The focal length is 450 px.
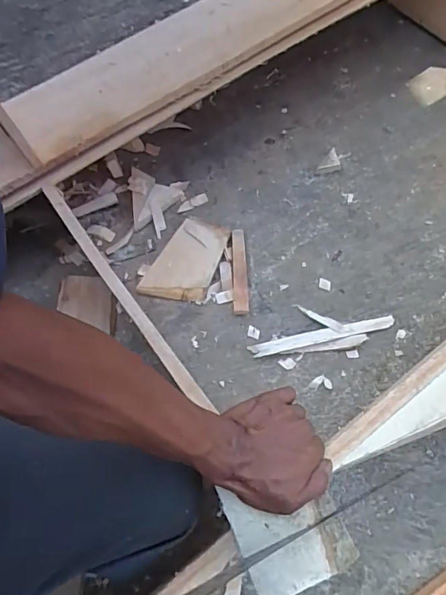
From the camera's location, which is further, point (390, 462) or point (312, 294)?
point (312, 294)

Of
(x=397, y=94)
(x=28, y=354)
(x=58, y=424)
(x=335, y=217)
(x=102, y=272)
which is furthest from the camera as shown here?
(x=397, y=94)

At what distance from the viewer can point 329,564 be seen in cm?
42.9

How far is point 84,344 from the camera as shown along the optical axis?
30.6 cm

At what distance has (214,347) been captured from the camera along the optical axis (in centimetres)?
70.0

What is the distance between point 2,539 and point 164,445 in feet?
0.57

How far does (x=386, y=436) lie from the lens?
19.25 inches

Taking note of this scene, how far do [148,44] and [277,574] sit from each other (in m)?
0.73

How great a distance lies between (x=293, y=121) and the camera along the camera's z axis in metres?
0.85

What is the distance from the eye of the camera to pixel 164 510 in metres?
0.45

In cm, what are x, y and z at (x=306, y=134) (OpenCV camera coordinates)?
(15.8, -30.6, 83.4)

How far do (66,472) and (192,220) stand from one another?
1.468ft

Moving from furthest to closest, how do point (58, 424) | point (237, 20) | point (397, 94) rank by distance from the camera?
1. point (397, 94)
2. point (237, 20)
3. point (58, 424)

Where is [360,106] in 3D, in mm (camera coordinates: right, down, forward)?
(270, -374, 863)

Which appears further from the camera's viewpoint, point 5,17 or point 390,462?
point 5,17

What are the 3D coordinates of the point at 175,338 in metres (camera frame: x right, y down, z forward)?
(-0.072, 0.061, 0.709)

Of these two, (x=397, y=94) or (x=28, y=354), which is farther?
(x=397, y=94)

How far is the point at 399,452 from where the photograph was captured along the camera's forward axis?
627 mm

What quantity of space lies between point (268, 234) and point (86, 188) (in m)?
0.34

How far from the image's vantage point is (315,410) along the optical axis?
66.0cm

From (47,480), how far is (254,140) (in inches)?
25.32

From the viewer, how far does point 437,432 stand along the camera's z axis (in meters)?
0.63

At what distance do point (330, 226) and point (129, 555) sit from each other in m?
0.56
